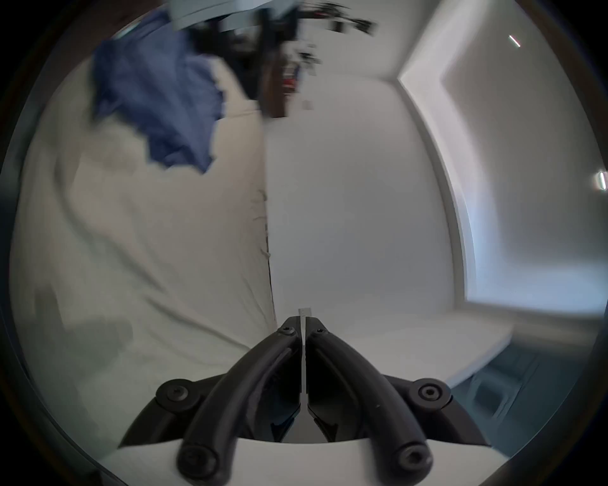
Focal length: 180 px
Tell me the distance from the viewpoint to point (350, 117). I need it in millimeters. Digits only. 1414
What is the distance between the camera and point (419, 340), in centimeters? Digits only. 122.6
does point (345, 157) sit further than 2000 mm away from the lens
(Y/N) N
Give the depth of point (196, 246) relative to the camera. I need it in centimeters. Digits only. 43.1
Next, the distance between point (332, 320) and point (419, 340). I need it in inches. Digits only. 33.9
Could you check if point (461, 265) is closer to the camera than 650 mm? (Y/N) N
